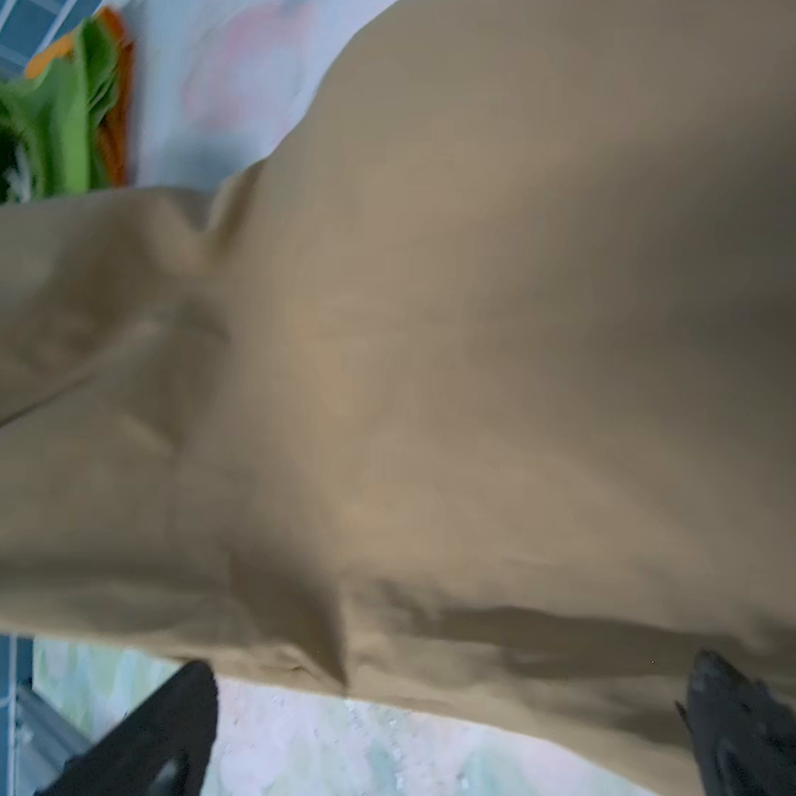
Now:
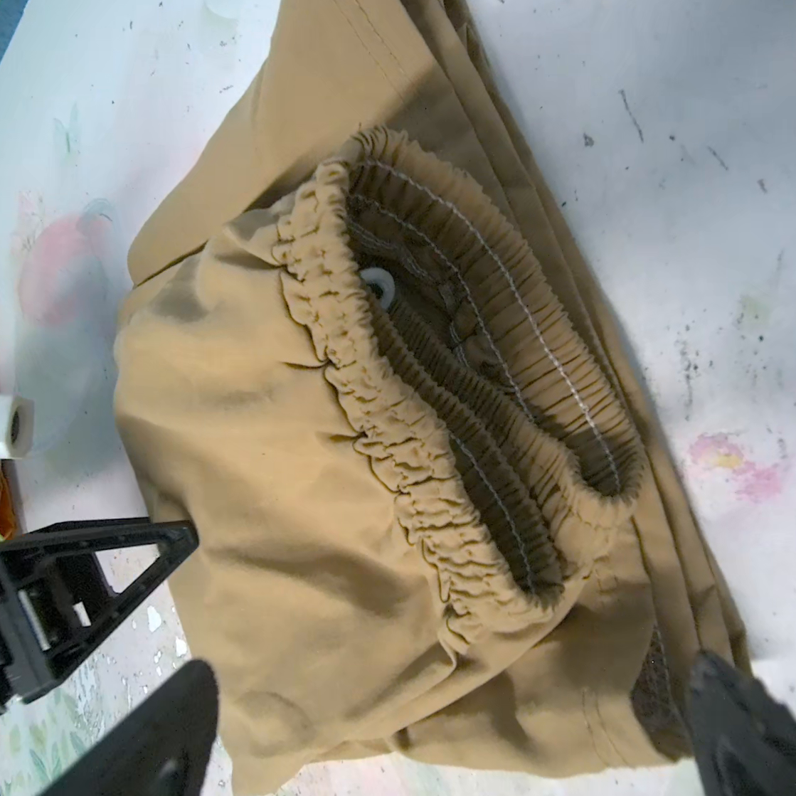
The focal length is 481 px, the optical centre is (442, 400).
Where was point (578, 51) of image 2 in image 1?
out of view
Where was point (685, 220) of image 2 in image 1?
out of view
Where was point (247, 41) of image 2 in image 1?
out of view
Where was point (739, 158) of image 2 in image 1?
out of view
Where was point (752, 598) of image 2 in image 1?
out of view
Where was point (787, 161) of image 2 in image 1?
out of view
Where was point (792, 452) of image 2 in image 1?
out of view
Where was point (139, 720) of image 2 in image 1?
on the gripper
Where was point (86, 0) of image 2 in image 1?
out of view
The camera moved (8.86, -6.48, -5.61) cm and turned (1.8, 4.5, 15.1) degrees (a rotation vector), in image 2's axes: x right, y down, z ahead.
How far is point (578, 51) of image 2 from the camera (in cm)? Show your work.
In image 1: out of view, so can't triangulate
Depth: about 16.9 cm
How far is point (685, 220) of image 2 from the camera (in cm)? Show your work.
In image 1: out of view, so can't triangulate
Depth: about 15.6 cm
